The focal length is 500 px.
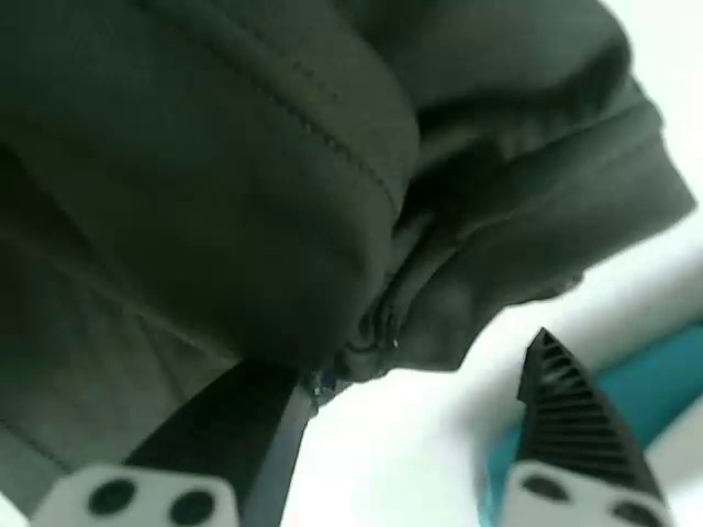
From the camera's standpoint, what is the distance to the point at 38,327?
0.437 feet

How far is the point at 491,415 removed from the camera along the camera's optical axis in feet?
0.519

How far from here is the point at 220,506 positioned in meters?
0.071

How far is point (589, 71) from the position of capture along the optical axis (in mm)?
118

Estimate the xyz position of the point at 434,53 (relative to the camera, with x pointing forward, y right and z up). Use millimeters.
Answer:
(115, 20, 47)

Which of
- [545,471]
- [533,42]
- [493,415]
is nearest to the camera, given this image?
[545,471]

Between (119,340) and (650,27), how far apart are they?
0.157 metres

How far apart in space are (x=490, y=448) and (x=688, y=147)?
0.345 ft

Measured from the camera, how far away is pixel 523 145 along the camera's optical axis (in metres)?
0.126

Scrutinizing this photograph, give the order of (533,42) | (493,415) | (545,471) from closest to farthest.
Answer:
(545,471) < (533,42) < (493,415)

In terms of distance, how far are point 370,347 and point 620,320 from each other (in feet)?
0.249

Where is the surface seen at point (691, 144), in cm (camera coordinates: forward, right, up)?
(13.1, 9.1, 3.0)

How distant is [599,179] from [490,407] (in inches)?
2.98

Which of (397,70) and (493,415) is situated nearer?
(397,70)

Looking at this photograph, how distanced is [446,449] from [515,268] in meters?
0.067

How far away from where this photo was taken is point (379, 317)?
13.7 cm

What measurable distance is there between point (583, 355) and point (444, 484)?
6.2cm

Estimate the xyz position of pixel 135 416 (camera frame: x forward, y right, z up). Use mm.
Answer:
(144, -60, -46)

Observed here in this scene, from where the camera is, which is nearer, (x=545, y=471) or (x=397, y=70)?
(x=545, y=471)

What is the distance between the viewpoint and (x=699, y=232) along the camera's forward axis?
14.1cm

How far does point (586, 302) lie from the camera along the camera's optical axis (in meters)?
0.146

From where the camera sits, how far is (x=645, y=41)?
0.121 metres
